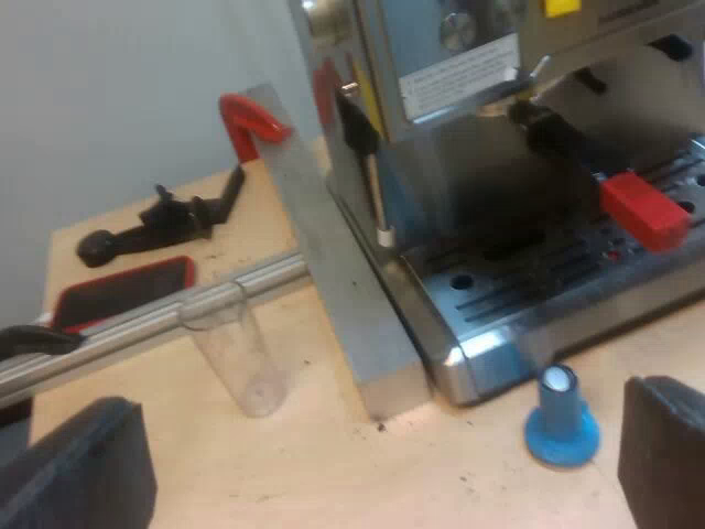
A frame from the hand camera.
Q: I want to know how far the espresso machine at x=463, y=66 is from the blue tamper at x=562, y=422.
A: about 0.24 m
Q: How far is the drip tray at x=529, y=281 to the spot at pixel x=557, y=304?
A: about 0.03 m
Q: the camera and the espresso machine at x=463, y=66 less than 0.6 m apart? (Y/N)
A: Y
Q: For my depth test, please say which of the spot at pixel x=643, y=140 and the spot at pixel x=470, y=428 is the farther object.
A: the spot at pixel x=643, y=140
